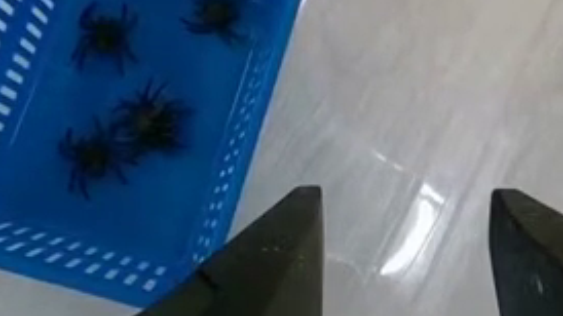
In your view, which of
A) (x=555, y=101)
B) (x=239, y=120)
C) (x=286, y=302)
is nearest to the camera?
(x=286, y=302)

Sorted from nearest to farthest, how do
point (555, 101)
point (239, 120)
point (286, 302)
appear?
point (286, 302) < point (239, 120) < point (555, 101)

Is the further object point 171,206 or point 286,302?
point 171,206

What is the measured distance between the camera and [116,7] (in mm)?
303

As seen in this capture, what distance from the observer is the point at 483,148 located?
1.016ft

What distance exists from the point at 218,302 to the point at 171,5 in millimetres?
253

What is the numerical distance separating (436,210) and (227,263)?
0.239 metres

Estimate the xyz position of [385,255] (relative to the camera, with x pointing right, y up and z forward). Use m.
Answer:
(0.047, -0.043, 0.301)

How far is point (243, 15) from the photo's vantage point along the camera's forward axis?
0.305 meters

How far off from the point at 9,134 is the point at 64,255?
6.4cm

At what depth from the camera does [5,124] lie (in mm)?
288

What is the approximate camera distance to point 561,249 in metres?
0.080

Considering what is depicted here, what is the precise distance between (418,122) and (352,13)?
0.061m

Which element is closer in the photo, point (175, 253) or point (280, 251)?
point (280, 251)

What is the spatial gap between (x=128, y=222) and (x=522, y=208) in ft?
0.726

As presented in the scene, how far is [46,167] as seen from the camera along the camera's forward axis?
293mm

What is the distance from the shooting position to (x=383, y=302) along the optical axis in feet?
0.978

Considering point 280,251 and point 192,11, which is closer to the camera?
point 280,251

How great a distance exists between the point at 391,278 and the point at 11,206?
16.4cm

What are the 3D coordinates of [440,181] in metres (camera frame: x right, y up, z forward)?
(0.075, -0.011, 0.306)

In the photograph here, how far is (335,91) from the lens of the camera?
1.013ft

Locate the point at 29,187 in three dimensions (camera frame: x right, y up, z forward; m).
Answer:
(-0.104, -0.012, 0.292)

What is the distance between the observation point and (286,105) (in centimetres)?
30.7
